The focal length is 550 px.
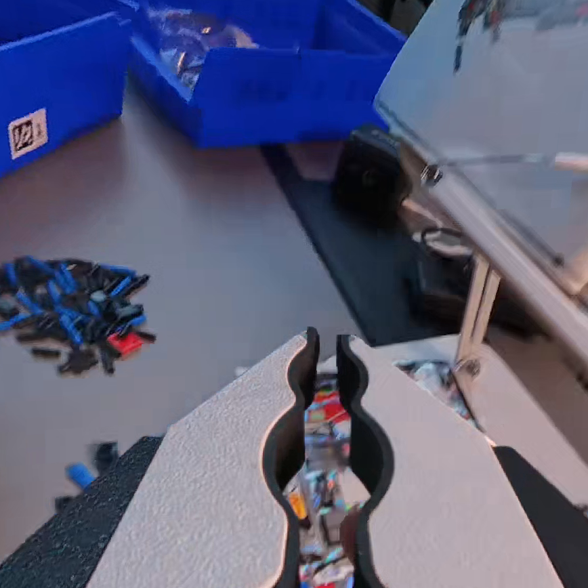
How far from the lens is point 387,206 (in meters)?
0.58

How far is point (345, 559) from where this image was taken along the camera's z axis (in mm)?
283

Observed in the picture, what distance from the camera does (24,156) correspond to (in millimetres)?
495

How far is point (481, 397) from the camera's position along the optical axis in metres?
0.40

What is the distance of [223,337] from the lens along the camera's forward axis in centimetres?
40.1

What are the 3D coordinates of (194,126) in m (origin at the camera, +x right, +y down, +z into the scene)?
(-0.093, -0.152, 0.579)

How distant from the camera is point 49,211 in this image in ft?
1.53

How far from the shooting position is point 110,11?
561 mm

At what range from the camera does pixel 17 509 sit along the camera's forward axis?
27.5 centimetres

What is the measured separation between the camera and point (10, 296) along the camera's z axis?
0.39m

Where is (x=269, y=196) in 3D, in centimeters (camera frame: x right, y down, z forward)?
(-2.1, -8.6, 56.1)

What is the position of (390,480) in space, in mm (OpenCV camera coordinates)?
(16, 31, 83)
